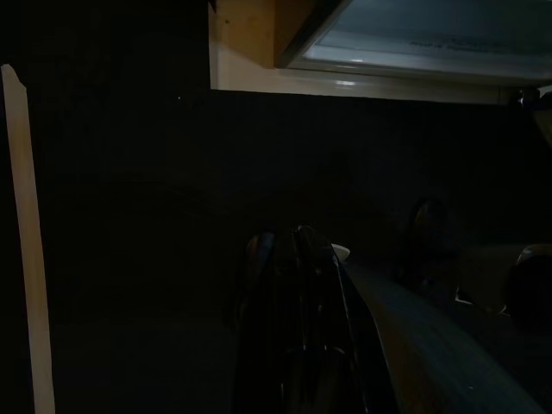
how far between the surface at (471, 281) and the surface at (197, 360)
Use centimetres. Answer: ~50 cm
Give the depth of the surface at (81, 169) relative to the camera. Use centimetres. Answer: ~61 cm
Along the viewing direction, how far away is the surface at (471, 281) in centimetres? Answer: ~49 cm
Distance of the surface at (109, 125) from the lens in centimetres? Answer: ~61 cm
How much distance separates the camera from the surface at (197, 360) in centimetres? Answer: ~67 cm
